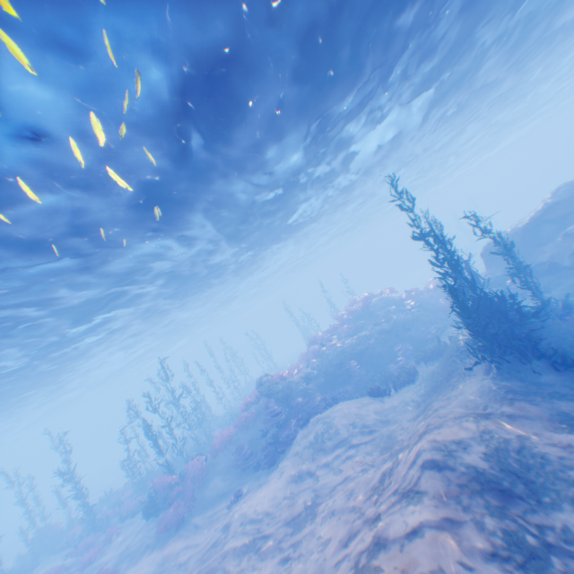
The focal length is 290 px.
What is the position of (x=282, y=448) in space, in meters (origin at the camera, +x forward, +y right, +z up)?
(14.52, -0.20, -8.19)

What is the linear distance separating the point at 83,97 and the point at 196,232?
374 inches

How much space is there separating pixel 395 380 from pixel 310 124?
1405 cm

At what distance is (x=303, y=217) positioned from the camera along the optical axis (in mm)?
24297

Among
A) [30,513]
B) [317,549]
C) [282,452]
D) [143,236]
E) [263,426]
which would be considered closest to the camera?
[317,549]

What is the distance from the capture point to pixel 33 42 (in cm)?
507

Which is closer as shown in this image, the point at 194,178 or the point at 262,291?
the point at 194,178

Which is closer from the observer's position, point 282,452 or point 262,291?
point 282,452

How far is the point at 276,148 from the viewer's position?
12383 millimetres

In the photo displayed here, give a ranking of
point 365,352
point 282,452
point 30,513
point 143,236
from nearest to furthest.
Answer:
point 143,236, point 282,452, point 365,352, point 30,513

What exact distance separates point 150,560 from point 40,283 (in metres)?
12.9

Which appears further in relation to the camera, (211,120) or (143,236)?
(143,236)

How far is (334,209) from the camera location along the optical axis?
1086 inches

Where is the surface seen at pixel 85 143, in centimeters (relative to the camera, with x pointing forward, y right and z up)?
(738, -517, 368)

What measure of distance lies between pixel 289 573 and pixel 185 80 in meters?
12.1

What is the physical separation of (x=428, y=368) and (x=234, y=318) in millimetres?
65480

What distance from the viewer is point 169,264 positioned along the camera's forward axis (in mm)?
17750

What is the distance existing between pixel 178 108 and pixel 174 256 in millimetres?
10264

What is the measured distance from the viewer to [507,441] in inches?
213

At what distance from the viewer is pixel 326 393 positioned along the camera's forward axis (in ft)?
59.4

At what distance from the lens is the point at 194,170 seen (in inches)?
423

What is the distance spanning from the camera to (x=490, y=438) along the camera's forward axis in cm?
555

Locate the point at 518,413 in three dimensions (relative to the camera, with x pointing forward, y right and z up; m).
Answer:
(6.34, 5.12, -2.80)
